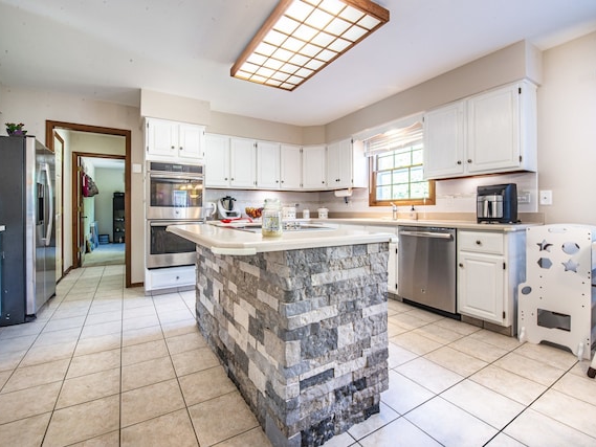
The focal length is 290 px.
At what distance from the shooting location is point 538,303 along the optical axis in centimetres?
236

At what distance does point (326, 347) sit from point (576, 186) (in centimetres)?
270

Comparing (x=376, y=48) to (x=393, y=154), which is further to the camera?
(x=393, y=154)

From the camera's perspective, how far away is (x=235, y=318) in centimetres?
170

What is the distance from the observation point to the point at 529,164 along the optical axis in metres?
2.70

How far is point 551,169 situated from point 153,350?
372cm

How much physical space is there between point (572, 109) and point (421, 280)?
1973 mm

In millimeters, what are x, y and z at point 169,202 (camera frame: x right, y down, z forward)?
(-1666, -271, 3682)

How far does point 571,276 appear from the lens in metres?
2.23

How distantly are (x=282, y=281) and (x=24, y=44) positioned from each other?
3.30 m

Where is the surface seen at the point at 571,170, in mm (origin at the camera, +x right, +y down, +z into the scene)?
(2349, -461, 2604)

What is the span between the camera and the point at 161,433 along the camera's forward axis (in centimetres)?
136

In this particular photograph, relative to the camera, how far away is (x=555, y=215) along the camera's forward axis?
8.75 feet

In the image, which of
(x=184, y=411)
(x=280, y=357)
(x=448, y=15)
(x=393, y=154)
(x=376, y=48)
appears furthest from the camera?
(x=393, y=154)

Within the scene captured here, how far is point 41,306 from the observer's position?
2.89 m

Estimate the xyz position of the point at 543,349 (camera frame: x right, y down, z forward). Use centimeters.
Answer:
(186, 96, 229)

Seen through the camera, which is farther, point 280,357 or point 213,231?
point 213,231

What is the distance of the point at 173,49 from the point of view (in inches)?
106

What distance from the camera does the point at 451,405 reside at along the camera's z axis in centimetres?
161

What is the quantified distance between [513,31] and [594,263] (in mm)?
1933

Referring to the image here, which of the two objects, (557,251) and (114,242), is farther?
(114,242)

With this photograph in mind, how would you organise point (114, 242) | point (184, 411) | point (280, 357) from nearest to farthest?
point (280, 357)
point (184, 411)
point (114, 242)

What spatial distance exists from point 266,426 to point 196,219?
9.76 ft
